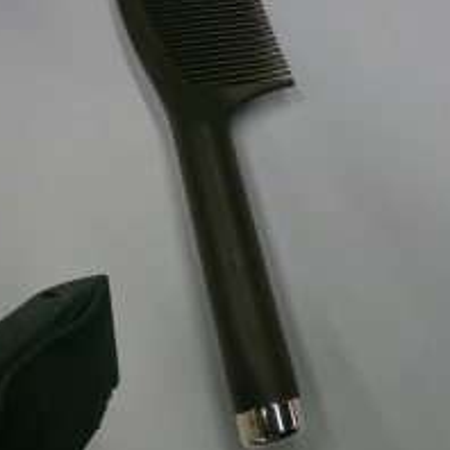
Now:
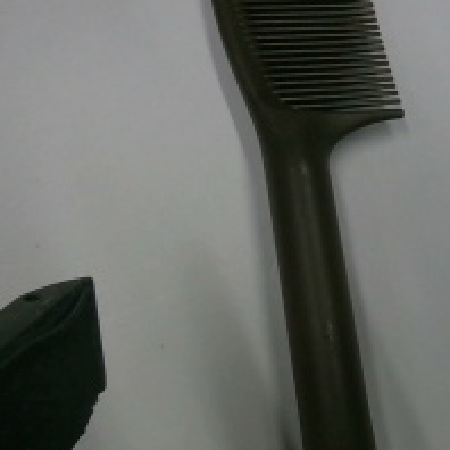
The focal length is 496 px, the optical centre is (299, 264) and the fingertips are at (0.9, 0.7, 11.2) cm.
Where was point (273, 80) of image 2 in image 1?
[174, 62]
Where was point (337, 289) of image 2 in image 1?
[242, 228]
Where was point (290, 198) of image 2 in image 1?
[194, 157]
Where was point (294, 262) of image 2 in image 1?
[202, 210]
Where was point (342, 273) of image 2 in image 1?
[245, 215]
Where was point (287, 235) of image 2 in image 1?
[195, 189]
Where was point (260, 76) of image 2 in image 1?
[162, 60]
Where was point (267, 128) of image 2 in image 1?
[173, 104]
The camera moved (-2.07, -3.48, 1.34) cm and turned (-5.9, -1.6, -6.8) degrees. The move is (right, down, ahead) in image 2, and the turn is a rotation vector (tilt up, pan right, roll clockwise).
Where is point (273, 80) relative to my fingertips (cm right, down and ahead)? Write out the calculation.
Same point in image 1: (174, 62)
Lens distortion: small
Without the rotation = (174, 62) rotated by (5.9, 1.6, 6.8) degrees = (212, -12)
Shift in y = -12 - 80 = -92 px
Pixels from centre = -12 - 264 = -276 px
Depth = (focal length * move down - pixels from centre * move ahead) / shift = (496 * (-3.48) - (-276) * 1.34) / (-92) = (-1726.08 - (-369.84)) / (-92) = -1356.24 / (-92) = 14.7 cm
Right of the camera = (x - centre x) * depth / focal length = (273 - 299) * 14.7 / 496 = -0.8 cm
Down from the camera = (y - centre y) * depth / focal length = (80 - 264) * 14.7 / 496 = -5.5 cm
From the fingertips = (right, down, depth) - fingertips = (-0.8, -5.5, 14.7) - (0.9, 0.7, 11.2) = (-1.7, -6.2, 3.5) cm
Between the fingers? no
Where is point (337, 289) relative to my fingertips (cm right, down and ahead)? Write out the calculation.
Same point in image 1: (242, 228)
Lens distortion: small
Without the rotation = (242, 228) rotated by (5.9, 1.6, 6.8) degrees = (263, 171)
Shift in y = 171 - 289 = -118 px
Pixels from centre = 171 - 264 = -93 px
Depth = (focal length * move down - pixels from centre * move ahead) / shift = (496 * (-3.48) - (-93) * 1.34) / (-118) = (-1726.08 - (-124.62)) / (-118) = -1601.46 / (-118) = 13.6 cm
Right of the camera = (x - centre x) * depth / focal length = (337 - 299) * 13.6 / 496 = 1.0 cm
Down from the camera = (y - centre y) * depth / focal length = (289 - 264) * 13.6 / 496 = 0.7 cm
From the fingertips = (right, down, depth) - fingertips = (1.0, 0.7, 13.6) - (0.9, 0.7, 11.2) = (0.1, 0.0, 2.4) cm
Between the fingers? no
